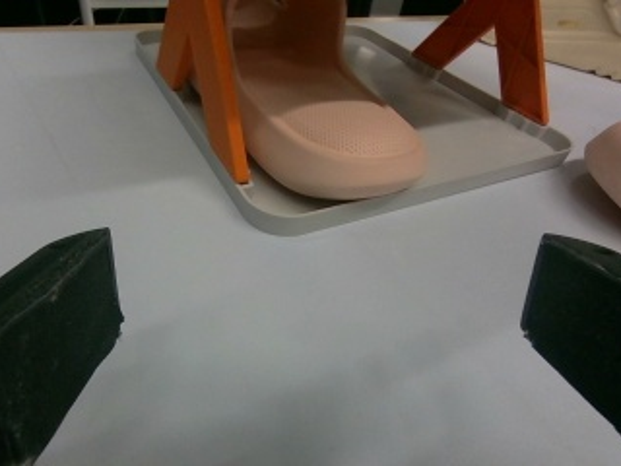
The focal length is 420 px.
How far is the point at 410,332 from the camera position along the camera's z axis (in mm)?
168

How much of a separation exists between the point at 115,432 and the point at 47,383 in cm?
6.6

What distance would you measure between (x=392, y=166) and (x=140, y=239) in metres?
0.12

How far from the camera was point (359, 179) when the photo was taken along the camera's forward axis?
0.634 ft

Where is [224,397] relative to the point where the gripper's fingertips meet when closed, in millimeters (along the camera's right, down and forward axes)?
(-30, 46, 22)

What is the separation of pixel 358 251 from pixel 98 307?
0.13 meters

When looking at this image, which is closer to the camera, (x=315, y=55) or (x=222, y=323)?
(x=222, y=323)

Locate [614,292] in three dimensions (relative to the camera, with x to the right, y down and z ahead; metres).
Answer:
(0.046, 0.009, 0.068)

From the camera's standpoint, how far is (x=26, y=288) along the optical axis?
0.07 metres

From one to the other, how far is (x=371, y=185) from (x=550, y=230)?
0.365ft

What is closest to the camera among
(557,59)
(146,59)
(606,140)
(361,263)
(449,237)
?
(361,263)

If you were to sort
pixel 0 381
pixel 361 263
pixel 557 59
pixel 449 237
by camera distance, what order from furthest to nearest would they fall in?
pixel 557 59 > pixel 449 237 > pixel 361 263 > pixel 0 381

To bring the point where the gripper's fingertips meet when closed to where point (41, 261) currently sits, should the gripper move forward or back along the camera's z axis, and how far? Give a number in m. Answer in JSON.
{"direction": "back", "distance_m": 0.038}

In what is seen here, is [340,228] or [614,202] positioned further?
[614,202]

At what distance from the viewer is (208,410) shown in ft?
0.43

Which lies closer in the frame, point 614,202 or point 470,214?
point 470,214

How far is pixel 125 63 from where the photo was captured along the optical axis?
12.37 inches

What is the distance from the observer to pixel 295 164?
7.73 inches

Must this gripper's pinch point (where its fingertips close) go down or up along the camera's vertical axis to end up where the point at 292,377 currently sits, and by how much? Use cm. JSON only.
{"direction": "down", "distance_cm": 4.2}

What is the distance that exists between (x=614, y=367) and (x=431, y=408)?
8.5 cm

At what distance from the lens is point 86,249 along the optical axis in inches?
3.18

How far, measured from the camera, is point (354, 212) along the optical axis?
0.690 feet

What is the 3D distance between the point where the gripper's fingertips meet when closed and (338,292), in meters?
0.07

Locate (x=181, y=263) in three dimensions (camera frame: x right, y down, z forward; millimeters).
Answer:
(-55, 13, 174)

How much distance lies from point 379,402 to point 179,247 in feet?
0.34

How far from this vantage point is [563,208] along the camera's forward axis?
0.26m

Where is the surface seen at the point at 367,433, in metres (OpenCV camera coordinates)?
(0.018, 0.064, 0.135)
